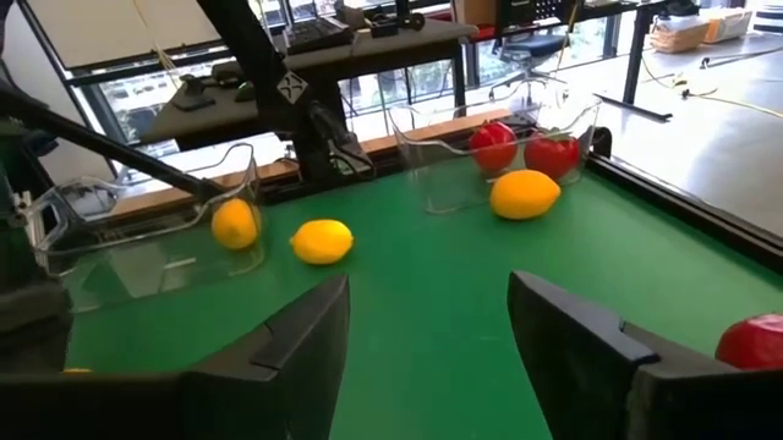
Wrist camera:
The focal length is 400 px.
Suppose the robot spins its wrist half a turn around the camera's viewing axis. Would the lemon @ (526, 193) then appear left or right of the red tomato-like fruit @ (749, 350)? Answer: right
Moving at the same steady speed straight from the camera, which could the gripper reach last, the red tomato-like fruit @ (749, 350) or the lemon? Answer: the lemon
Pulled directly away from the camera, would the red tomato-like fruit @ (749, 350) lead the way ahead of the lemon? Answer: no
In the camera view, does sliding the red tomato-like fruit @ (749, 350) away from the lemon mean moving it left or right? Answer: right
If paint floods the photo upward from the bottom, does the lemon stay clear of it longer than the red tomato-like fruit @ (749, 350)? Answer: yes
